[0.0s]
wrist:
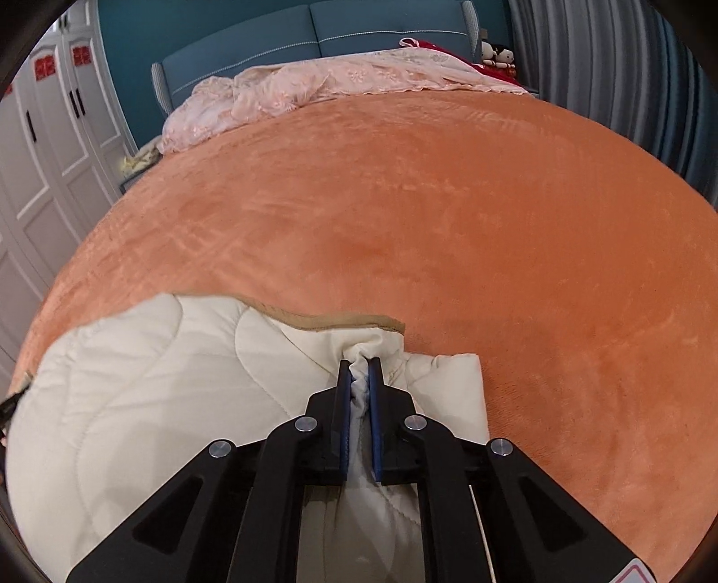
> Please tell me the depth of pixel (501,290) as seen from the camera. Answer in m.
That's 0.166 m.
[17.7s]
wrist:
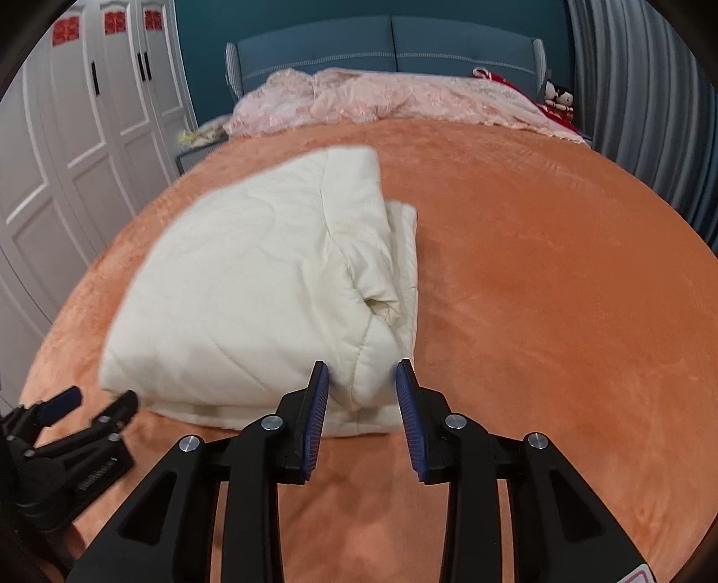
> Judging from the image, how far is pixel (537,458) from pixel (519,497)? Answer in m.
Roughly 0.012 m in a straight line.
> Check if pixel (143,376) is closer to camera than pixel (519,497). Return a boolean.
false
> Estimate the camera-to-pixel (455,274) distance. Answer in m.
The depth is 0.282 m.
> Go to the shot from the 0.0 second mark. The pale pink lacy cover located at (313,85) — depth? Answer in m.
About 0.863 m from the camera.
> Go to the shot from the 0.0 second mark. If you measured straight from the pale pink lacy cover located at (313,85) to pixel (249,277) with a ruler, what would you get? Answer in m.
approx 1.073 m
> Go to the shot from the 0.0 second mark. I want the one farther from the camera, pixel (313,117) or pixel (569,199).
It's pixel (313,117).
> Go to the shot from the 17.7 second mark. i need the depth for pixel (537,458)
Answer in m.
Somewhere near 0.056 m.
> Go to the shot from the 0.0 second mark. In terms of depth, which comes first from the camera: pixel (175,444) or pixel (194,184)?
Pixel (175,444) is closer to the camera.
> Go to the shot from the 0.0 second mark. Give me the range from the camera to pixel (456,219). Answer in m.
Estimated at 0.226 m.
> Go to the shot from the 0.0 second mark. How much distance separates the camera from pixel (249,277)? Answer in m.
0.219 m from the camera.
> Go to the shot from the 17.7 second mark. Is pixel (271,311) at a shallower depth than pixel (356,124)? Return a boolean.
true
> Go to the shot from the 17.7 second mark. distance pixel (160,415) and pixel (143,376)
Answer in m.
Best guess: 0.081 m.
